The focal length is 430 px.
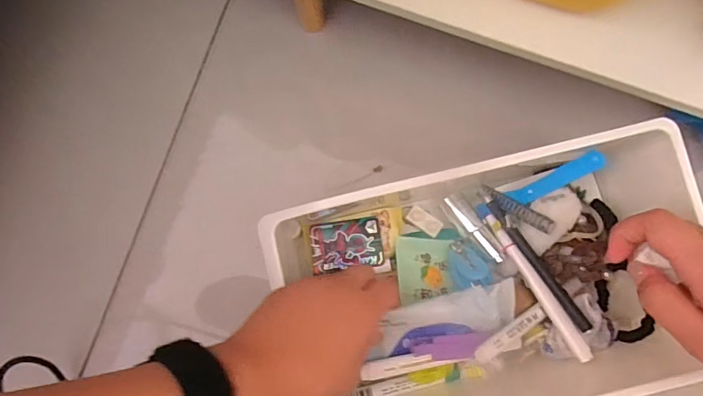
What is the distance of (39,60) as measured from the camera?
0.41 m

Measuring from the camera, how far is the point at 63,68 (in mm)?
424

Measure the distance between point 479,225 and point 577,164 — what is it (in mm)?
87

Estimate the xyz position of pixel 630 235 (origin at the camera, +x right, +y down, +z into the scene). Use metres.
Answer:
(0.167, 0.023, 0.258)

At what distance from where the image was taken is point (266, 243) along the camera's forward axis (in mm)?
305

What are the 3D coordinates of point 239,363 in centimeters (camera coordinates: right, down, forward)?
(-5.4, 8.0, 20.7)

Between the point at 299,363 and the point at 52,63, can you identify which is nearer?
the point at 299,363

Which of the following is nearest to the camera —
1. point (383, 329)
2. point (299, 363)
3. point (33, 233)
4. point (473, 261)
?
point (299, 363)

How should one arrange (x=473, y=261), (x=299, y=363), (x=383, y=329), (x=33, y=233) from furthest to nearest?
(x=33, y=233) → (x=473, y=261) → (x=383, y=329) → (x=299, y=363)

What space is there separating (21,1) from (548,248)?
0.52 metres

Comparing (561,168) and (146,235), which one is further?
(146,235)

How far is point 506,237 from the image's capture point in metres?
0.35

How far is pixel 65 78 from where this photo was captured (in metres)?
0.42

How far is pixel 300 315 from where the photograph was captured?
24.1 cm

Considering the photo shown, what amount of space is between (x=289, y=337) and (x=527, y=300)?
210mm

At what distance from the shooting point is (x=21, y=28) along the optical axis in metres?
0.40

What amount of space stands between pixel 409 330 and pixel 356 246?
0.270 feet

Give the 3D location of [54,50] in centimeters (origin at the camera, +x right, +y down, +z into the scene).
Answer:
(-28.8, -14.4, 41.8)

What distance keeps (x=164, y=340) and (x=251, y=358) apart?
0.970ft

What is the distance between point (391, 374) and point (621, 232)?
0.18 metres

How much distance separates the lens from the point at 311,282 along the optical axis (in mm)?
276

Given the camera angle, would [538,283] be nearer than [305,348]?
No

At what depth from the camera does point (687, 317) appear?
22.9cm
